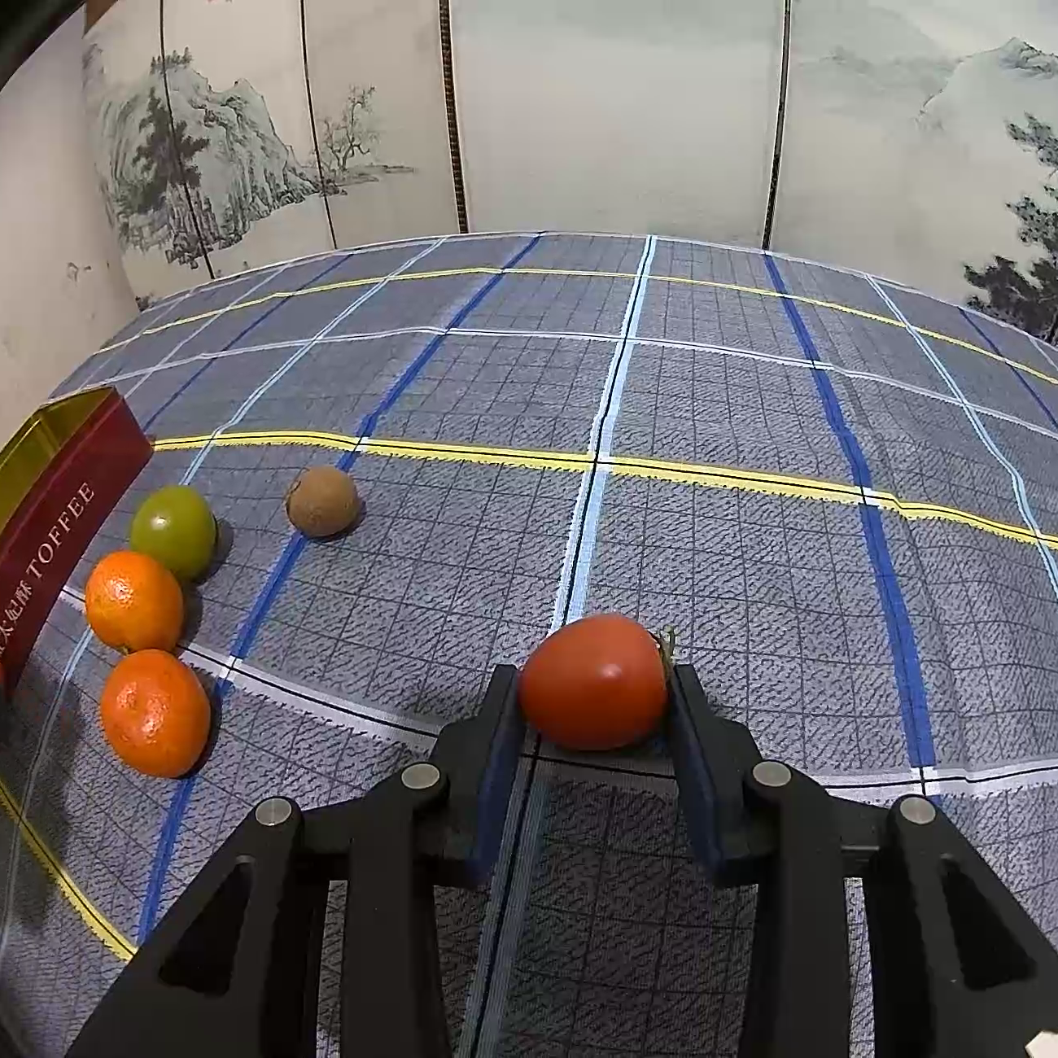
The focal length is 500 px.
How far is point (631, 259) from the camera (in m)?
0.35
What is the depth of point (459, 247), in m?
0.39
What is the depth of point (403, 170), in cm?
67.5
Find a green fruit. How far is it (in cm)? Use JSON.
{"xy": [172, 526], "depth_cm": 13.2}
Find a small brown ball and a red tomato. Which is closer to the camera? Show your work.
Small brown ball: at (321, 501), depth: about 15.1 cm
Red tomato: at (592, 688), depth: about 10.1 cm
Compare the depths: 10.1 < 15.1
Closer: red tomato
